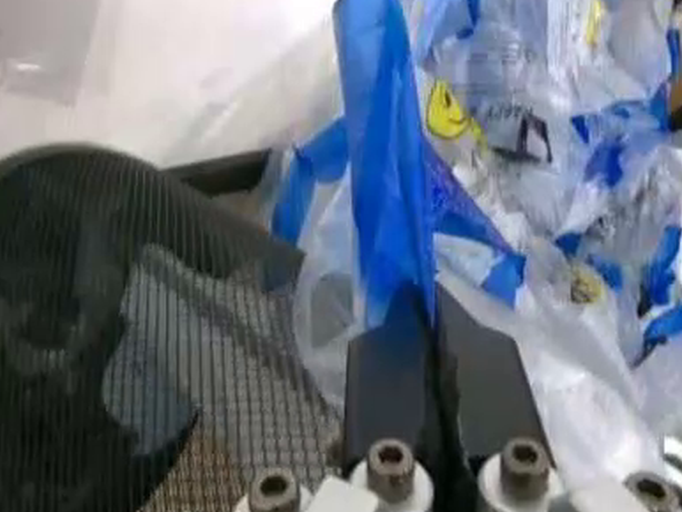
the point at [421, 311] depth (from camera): 124 millimeters
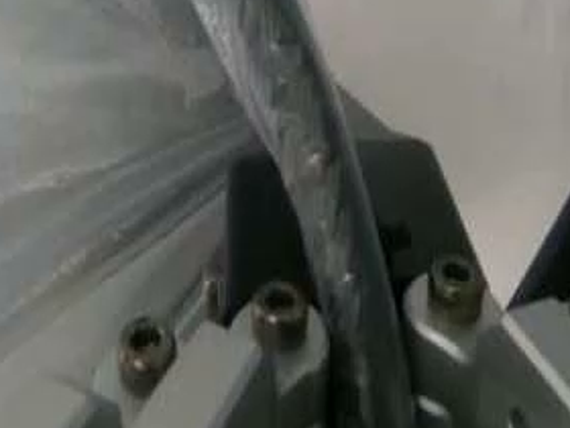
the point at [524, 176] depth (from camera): 475 millimeters
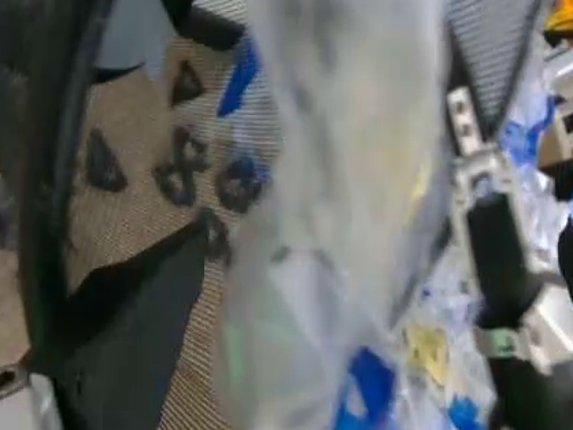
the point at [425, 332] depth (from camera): 727 millimeters
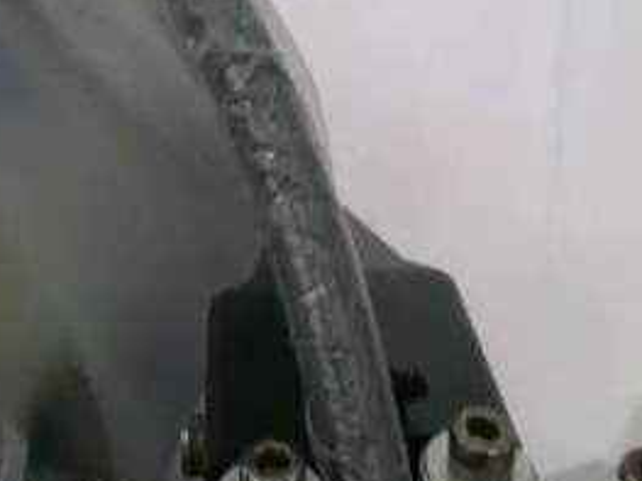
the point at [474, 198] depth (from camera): 455 millimeters
